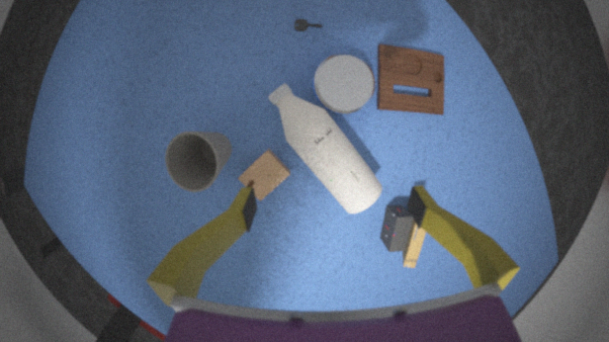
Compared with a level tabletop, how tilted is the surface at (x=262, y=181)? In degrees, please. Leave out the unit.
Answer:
0
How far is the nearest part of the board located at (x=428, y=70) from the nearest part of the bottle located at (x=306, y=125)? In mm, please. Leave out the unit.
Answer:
69
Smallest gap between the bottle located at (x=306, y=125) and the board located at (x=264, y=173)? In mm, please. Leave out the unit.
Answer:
31
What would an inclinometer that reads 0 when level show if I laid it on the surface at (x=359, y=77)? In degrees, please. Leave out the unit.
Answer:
0
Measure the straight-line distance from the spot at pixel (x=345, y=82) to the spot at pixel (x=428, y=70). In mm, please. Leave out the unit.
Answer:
148
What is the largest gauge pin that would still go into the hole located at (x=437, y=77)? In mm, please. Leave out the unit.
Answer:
18
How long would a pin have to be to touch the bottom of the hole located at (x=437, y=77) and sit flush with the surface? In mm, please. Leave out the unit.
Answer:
7
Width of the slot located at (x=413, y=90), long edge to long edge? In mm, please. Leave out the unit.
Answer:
14
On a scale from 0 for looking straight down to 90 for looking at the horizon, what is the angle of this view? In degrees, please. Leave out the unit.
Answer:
15
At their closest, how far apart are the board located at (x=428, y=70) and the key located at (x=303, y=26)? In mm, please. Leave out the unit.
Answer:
88
